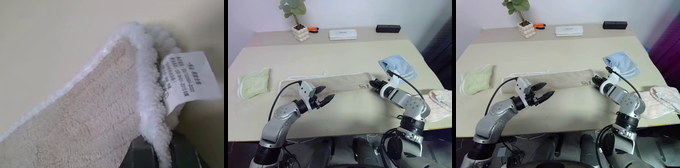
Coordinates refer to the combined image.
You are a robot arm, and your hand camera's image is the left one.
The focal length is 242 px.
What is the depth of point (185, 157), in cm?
7.0
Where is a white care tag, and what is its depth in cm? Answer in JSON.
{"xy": [188, 77], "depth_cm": 8.3}
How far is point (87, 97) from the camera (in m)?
0.126
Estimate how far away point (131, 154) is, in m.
0.072
